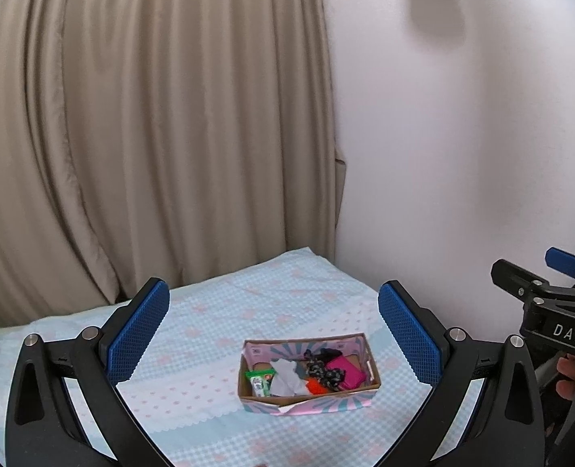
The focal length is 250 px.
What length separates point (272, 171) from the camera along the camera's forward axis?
3.286 ft

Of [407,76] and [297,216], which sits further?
[297,216]

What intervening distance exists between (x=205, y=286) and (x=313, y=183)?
25.79 inches

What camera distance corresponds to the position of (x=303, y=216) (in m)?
1.187

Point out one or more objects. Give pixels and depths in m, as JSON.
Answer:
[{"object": "pink pouch", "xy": [347, 371], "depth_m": 0.539}, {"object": "blue-checked cloth", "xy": [202, 366], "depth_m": 0.610}, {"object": "dark patterned fabric", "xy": [325, 372], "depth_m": 0.514}, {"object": "white cloth", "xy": [285, 376], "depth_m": 0.512}, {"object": "green packet", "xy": [260, 382], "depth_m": 0.506}, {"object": "cardboard box", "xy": [307, 400], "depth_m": 0.442}]

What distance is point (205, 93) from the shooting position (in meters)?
0.752

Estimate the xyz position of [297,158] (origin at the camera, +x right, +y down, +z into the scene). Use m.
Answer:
(0.044, -0.328, 1.058)

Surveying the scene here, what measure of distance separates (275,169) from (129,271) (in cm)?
74.4

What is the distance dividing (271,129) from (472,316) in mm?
1040

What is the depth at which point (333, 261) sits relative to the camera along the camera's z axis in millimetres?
1283

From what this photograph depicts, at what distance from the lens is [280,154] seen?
99.5 cm

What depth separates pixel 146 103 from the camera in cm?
66.5

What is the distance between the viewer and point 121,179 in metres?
0.732

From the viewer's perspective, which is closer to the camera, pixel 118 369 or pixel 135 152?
pixel 118 369

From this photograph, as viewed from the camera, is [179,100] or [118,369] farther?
[179,100]

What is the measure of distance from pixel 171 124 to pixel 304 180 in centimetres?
61.6

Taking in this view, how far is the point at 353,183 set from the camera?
1030mm

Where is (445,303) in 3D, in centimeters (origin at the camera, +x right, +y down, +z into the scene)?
(57.6, 26.8, 75.8)
